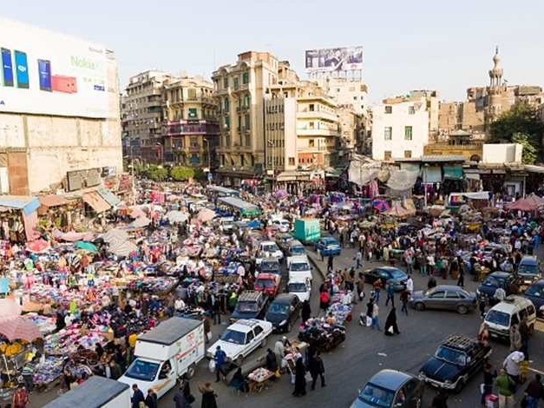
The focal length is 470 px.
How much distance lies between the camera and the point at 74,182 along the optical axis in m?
43.1

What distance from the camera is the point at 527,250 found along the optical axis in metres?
26.0

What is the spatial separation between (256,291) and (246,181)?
4194 cm

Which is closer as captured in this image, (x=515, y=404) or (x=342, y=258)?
(x=515, y=404)

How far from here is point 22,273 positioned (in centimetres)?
2371

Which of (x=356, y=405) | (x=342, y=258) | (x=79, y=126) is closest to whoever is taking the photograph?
(x=356, y=405)

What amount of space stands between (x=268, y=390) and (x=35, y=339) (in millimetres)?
8678

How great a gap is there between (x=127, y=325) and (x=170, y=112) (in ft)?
220

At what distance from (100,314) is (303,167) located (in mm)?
41536

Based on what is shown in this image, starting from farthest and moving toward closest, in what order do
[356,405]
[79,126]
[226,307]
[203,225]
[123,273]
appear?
[79,126], [203,225], [123,273], [226,307], [356,405]

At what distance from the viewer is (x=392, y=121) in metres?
53.0

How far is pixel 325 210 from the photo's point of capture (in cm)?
4128

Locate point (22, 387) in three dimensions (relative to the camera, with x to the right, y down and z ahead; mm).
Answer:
(-6821, 5028, 13052)

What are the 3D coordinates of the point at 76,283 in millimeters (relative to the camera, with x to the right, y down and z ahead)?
(-9282, 3775, 22639)

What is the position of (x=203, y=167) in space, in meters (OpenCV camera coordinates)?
(-11.09, -5.83, 76.95)

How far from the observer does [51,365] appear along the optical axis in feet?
47.5

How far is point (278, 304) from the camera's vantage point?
58.6 ft

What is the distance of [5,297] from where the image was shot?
66.9 feet

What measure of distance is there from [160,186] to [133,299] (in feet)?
164

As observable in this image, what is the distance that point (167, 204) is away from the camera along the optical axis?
47443 millimetres

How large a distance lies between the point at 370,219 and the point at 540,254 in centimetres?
1233

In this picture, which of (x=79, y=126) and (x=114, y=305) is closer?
(x=114, y=305)

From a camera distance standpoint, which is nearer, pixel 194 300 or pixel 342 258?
pixel 194 300
